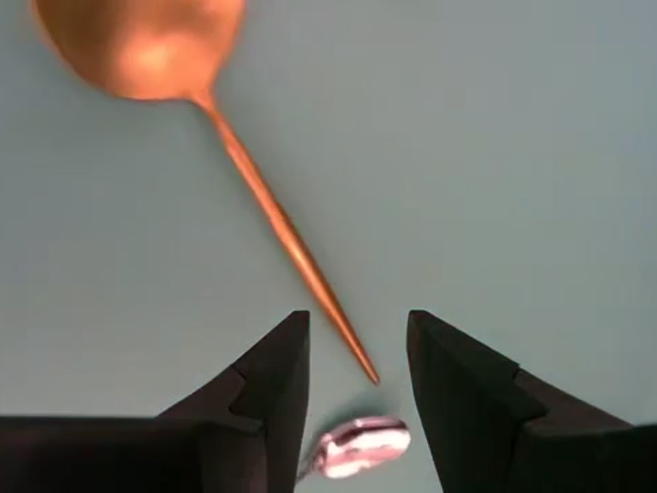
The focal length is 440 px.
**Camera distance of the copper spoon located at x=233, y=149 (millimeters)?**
136 mm, roughly.

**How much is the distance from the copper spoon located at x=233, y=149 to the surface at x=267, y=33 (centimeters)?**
Just about 3.5 cm.

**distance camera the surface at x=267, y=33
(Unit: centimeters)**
About 12.9 cm.

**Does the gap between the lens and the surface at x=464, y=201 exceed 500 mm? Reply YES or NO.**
NO

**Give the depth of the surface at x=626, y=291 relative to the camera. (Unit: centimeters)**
Approximately 31.3 cm.

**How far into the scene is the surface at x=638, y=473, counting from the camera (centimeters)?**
4.0 cm or so.

